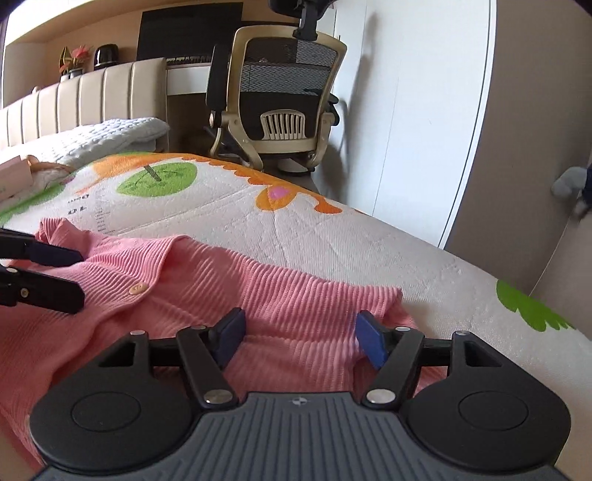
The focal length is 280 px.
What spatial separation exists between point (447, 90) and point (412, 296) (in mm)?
564

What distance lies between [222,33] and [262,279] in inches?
77.69

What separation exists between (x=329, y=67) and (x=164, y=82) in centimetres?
91.4

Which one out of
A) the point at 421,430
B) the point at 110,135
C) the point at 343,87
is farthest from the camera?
the point at 343,87

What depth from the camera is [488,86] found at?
14.55 inches

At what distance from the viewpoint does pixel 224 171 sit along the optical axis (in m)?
0.393

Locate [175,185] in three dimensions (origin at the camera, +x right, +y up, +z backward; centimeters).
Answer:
(-17.8, 9.4, -36.0)

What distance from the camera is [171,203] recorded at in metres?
0.312

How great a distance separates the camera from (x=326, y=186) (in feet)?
5.084

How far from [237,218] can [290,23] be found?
1991 millimetres

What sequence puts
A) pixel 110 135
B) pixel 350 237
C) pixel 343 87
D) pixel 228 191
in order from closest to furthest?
pixel 350 237, pixel 228 191, pixel 110 135, pixel 343 87

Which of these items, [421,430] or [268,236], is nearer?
[421,430]

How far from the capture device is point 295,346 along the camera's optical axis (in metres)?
0.130

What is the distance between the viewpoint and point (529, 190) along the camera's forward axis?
0.514 meters

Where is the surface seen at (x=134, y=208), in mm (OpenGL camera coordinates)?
(-207, 53, -298)

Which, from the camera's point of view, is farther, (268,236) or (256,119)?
(256,119)

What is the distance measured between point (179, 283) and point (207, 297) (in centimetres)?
1.9

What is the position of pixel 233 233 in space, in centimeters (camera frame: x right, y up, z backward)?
(-6.4, 1.7, -26.0)

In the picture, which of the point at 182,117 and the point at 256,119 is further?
the point at 182,117

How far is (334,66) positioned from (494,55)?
0.777m

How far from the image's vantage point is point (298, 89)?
3.257 feet

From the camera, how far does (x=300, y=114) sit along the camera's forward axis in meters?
1.052

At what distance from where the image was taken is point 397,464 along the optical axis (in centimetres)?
3.6
